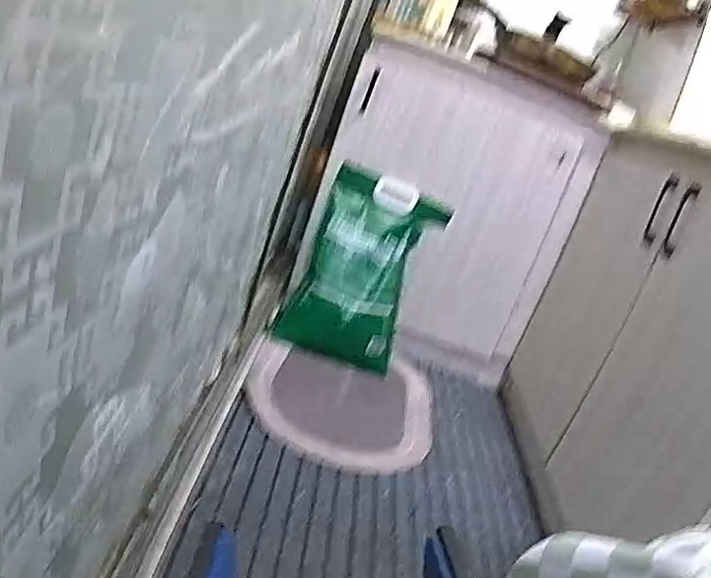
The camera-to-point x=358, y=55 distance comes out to 52.5 inches.
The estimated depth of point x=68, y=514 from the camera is 12.7 inches.
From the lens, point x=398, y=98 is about 51.2 inches away.
